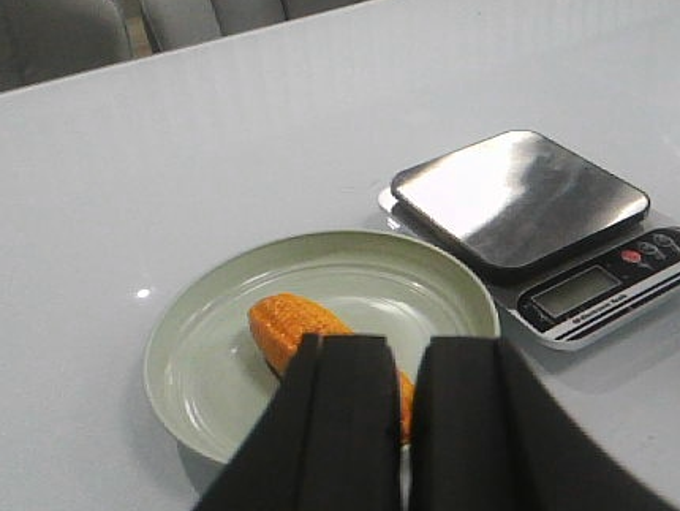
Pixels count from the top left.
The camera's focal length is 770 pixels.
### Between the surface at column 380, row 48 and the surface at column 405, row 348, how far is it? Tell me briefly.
About 49.8 centimeters.

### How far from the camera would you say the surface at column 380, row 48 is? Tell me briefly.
The depth is 86.3 centimeters.

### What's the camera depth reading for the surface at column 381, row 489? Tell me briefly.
That's 8.2 centimeters.

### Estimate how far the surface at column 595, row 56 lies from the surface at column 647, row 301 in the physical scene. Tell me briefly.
The distance is about 43.0 centimeters.

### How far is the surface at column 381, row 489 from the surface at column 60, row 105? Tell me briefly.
approx 80.1 centimeters

